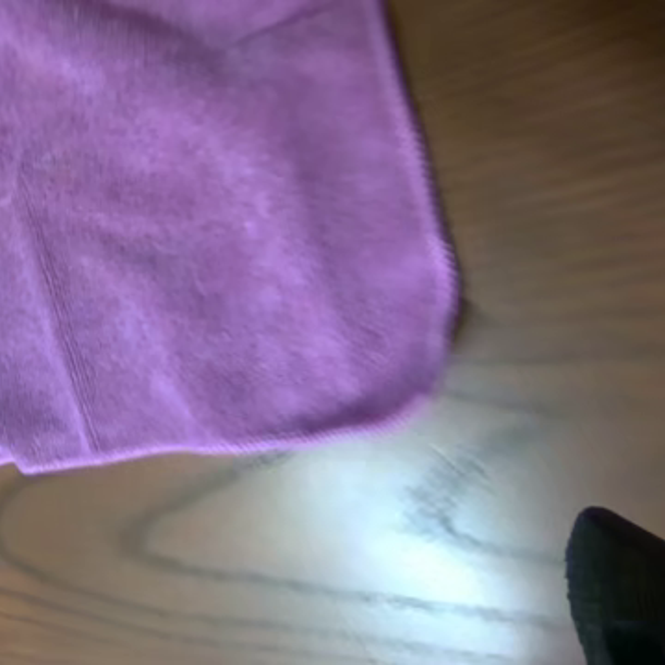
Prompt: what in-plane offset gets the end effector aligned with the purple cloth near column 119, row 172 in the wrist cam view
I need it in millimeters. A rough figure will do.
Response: left 60 / up 30

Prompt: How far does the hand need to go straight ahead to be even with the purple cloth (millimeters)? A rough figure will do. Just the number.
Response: 164

